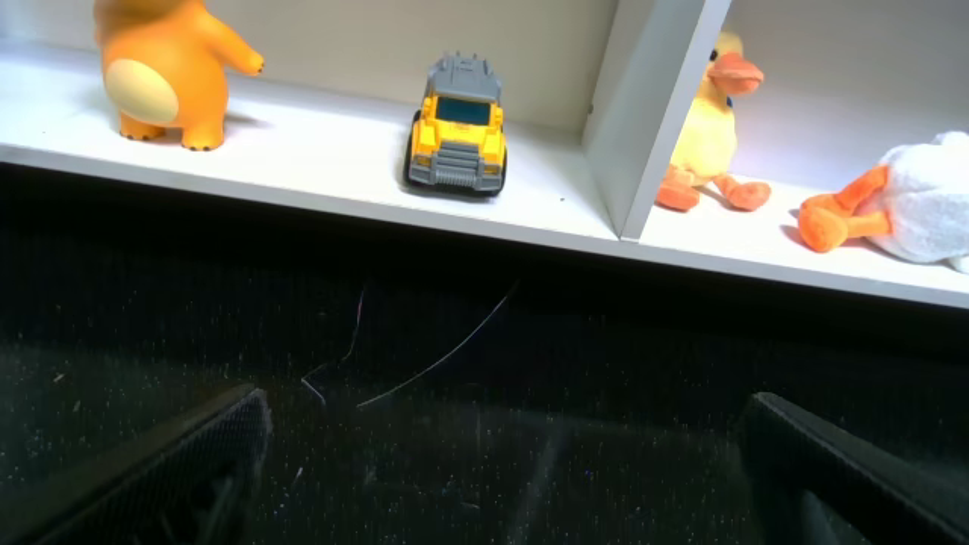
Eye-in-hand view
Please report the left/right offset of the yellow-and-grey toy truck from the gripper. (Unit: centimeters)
1.7 cm to the left
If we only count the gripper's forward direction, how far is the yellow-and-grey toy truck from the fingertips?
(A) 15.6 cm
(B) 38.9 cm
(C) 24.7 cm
C
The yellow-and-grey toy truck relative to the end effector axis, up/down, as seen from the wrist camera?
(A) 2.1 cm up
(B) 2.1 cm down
A
